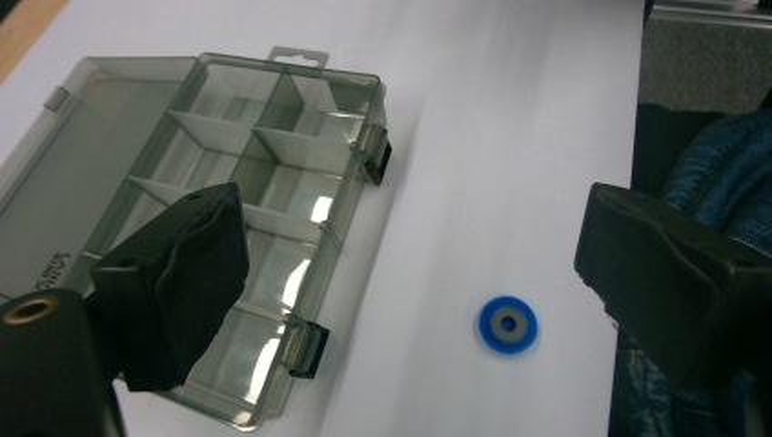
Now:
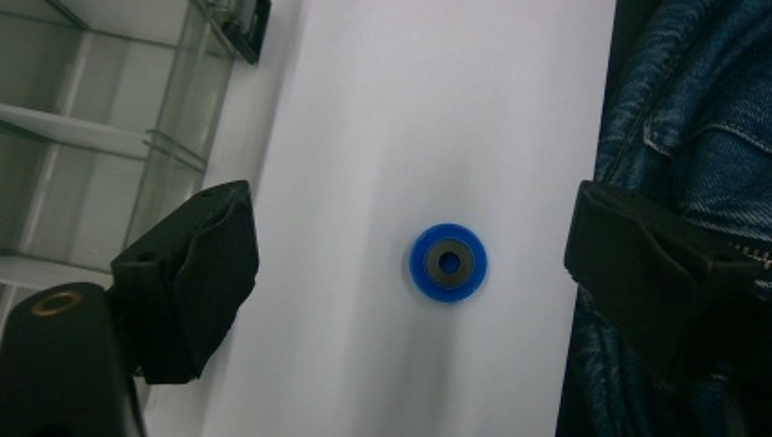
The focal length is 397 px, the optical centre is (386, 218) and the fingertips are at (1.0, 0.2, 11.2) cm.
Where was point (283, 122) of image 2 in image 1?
[393, 223]
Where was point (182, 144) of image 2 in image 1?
[336, 233]
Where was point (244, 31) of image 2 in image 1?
[377, 166]
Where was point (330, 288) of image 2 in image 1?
[418, 339]
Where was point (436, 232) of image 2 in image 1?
[498, 301]
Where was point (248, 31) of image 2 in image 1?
[379, 166]
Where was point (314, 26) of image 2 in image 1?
[418, 162]
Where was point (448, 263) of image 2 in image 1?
[507, 324]
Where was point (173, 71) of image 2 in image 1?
[339, 191]
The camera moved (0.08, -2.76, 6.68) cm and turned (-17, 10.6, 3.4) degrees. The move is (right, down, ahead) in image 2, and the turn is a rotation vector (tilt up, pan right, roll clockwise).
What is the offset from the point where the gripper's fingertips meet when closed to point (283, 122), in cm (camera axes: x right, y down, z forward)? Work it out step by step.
Same point in image 1: (393, 223)
Lens distortion: small
Without the rotation = (393, 223) rotated by (17, -10.6, -3.4) degrees = (314, 103)
Shift in x = 314 - 283 = 31 px
Pixels from centre = 314 - 386 = -72 px
Depth = (focal length * move right - pixels from centre * move ahead) / shift = (397 * 0.08 - (-72) * 6.68) / 31 = (31.76 - (-480.96)) / 31 = 512.72 / 31 = 16.5 cm
Right of the camera = (x - centre x) * depth / focal length = (283 - 386) * 16.5 / 397 = -4.3 cm
Down from the camera = (y - centre y) * depth / focal length = (122 - 218) * 16.5 / 397 = -4.0 cm
From the fingertips = (right, down, depth) - fingertips = (-4.3, -4.0, 16.5) - (1.0, 0.2, 11.2) = (-5.3, -4.2, 5.3) cm
Is that point where the fingertips would close? no
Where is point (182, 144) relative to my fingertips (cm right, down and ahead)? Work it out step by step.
Same point in image 1: (336, 233)
Lens distortion: small
Without the rotation = (336, 233) rotated by (17, -10.6, -3.4) degrees = (253, 116)
Shift in x = 253 - 182 = 71 px
Pixels from centre = 253 - 386 = -133 px
Depth = (focal length * move right - pixels from centre * move ahead) / shift = (397 * 0.08 - (-133) * 6.68) / 71 = (31.76 - (-888.44)) / 71 = 920.2 / 71 = 13.0 cm
Right of the camera = (x - centre x) * depth / focal length = (182 - 386) * 13.0 / 397 = -6.7 cm
Down from the camera = (y - centre y) * depth / focal length = (144 - 218) * 13.0 / 397 = -2.4 cm
From the fingertips = (right, down, depth) - fingertips = (-6.7, -2.4, 13.0) - (1.0, 0.2, 11.2) = (-7.7, -2.6, 1.8) cm
Is that point where the fingertips would close? no
